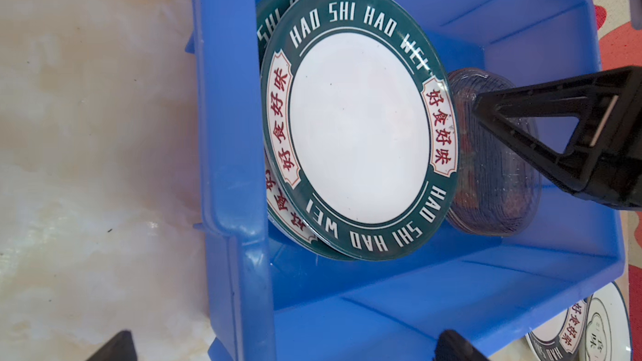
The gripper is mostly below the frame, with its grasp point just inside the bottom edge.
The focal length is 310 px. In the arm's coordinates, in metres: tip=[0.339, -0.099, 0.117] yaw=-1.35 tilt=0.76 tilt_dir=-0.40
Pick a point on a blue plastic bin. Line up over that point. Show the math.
Blue plastic bin: pixel (326, 330)
Where the gripper would land: (273, 338)
Gap right in the image ≈ 0.064 m
Gap up in the image ≈ -0.026 m (measured in the arm's xy plane; from this camera angle, the point appears above the landing spot)
Image right, in the arm's axes = (cos(yaw), sin(yaw)) = (cos(-1.35), sin(-1.35)) = (0.219, -0.976)
Image up, in the arm's axes = (-sin(yaw), cos(yaw)) = (0.976, 0.219)
Move = gap right × image right + gap up × image up = 0.064 × (0.219, -0.976) + (-0.026) × (0.976, 0.219) = (-0.011, -0.068) m
New position = tip + move = (0.339, -0.099) + (-0.011, -0.068) = (0.328, -0.167) m
Distance to move = √((-0.011)² + (-0.068)²) = 0.069 m
Lined up already (within 0.02 m)? 0.069 ≥ 0.02, so no
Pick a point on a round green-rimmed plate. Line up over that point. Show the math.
Round green-rimmed plate: pixel (359, 122)
Where the gripper would land: (273, 338)
Gap right in the image ≈ 0.105 m
Gap up in the image ≈ 0.097 m
Image right, in the arm's axes = (cos(yaw), sin(yaw)) = (cos(-1.35), sin(-1.35)) = (0.219, -0.976)
Image up, in the arm's axes = (-sin(yaw), cos(yaw)) = (0.976, 0.219)
Move = gap right × image right + gap up × image up = 0.105 × (0.219, -0.976) + 0.097 × (0.976, 0.219) = (0.118, -0.081) m
New position = tip + move = (0.339, -0.099) + (0.118, -0.081) = (0.457, -0.180) m
Distance to move = √(0.118² + (-0.081)²) = 0.143 m
Lined up already (within 0.02 m)? 0.143 ≥ 0.02, so no
